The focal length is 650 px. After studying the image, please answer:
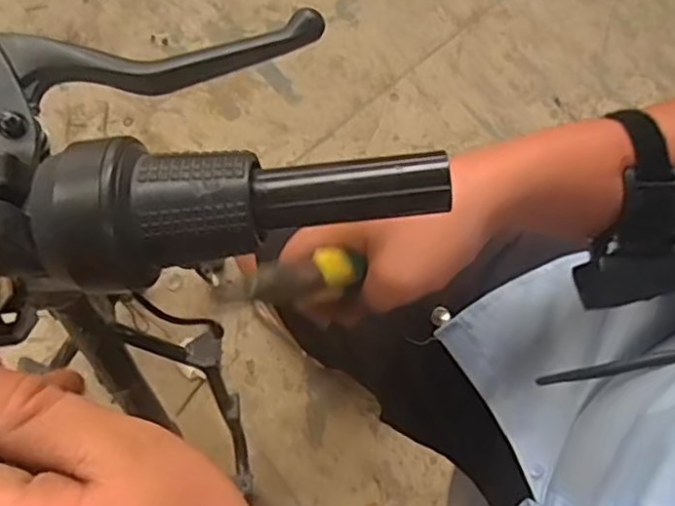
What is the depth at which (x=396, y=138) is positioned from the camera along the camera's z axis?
120.9 centimetres

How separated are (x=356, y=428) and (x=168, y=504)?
0.844 meters

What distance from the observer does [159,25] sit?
1320 mm

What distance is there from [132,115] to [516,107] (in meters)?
0.725

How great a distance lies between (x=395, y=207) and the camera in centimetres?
22.2

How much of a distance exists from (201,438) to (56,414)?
0.880 m

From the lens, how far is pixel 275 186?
221 millimetres

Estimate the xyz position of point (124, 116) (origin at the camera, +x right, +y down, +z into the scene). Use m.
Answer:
(-0.404, -0.263, 1.265)

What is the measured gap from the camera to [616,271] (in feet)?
1.238

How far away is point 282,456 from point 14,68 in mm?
835

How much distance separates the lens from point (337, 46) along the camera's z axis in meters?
1.270

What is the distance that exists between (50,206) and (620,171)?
0.292 m

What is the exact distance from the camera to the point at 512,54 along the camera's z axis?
1.247 m

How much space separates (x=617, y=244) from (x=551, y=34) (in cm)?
100.8

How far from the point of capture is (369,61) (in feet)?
4.130

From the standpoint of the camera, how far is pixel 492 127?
3.888 ft

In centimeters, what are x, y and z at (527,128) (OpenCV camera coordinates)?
(35.4, -23.3, 118.5)

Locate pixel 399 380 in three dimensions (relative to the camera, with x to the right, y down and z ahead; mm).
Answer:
(53, 104, 544)
